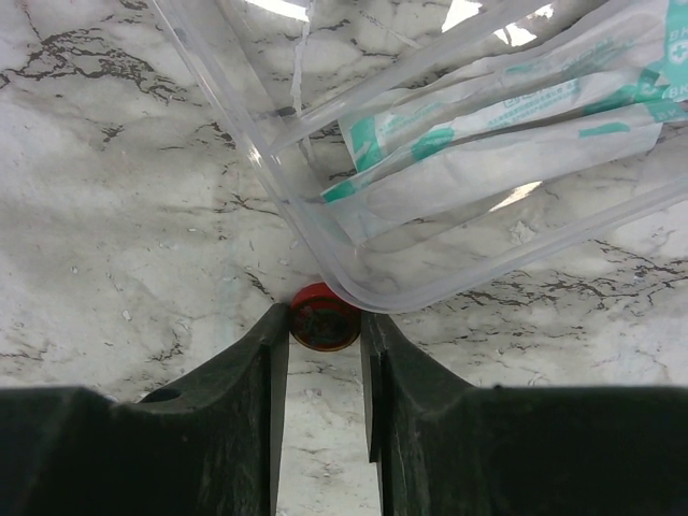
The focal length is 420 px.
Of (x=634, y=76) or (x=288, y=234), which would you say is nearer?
(x=634, y=76)

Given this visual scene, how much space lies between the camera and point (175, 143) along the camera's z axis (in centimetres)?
12.4

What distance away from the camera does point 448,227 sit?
0.134m

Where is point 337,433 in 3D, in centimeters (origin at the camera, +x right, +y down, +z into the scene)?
(-0.4, 7.5, 18.3)

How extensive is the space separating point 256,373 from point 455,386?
4.0 cm

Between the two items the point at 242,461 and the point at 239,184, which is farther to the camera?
the point at 239,184

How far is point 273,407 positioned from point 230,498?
0.090ft

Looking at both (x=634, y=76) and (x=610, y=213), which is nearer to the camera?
(x=634, y=76)

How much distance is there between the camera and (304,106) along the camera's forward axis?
0.118 m

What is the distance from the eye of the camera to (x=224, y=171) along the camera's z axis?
128 mm

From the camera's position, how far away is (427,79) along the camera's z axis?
0.373ft

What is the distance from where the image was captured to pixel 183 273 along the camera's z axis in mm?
146

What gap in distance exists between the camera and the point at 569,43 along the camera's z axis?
102 mm

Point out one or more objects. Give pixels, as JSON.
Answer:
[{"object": "clear container", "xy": [280, 183]}]

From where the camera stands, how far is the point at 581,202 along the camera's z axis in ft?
0.423

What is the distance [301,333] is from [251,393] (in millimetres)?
74

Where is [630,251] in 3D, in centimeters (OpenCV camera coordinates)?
(9.3, -0.3, 13.6)
